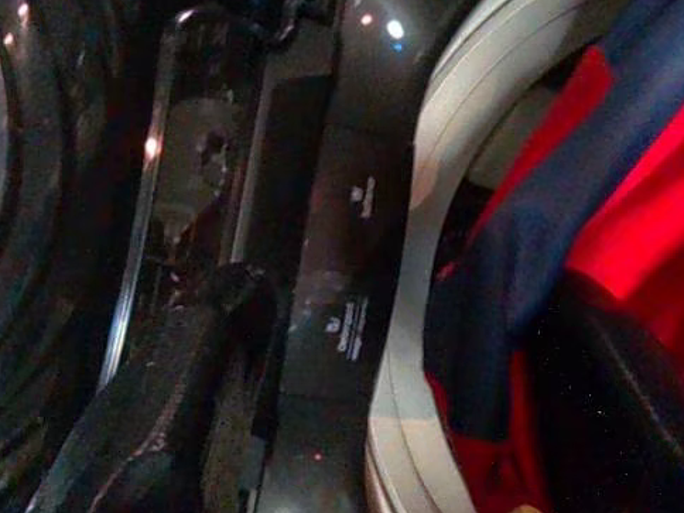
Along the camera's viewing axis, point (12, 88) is twenty-five centimetres out.
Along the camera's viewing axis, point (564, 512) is eight centimetres out.
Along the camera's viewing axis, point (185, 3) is twenty-eight centimetres out.
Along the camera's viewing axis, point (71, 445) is six centimetres out.
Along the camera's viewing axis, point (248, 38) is thirty-one centimetres out.
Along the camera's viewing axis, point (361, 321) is forty centimetres out.
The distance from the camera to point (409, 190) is forty-one centimetres.
